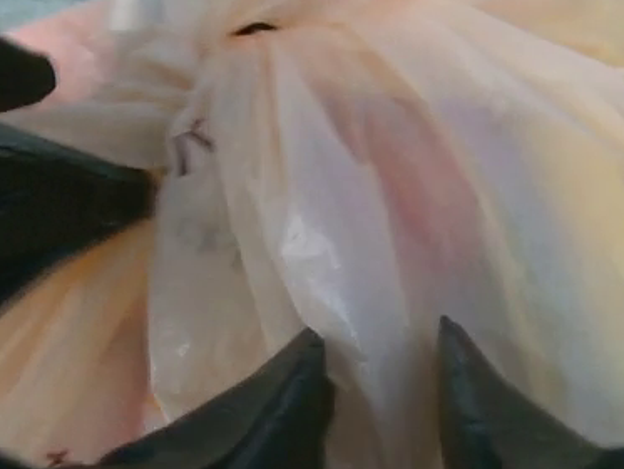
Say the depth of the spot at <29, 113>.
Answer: 18.7 centimetres.
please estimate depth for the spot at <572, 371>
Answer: 13.5 centimetres.
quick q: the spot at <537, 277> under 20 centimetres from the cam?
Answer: Yep.
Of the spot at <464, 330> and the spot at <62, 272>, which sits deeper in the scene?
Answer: The spot at <62, 272>.
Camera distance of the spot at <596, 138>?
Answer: 14.3 centimetres.
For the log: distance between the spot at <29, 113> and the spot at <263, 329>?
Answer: 9.1 centimetres.
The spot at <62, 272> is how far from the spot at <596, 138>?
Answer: 13.8 centimetres.
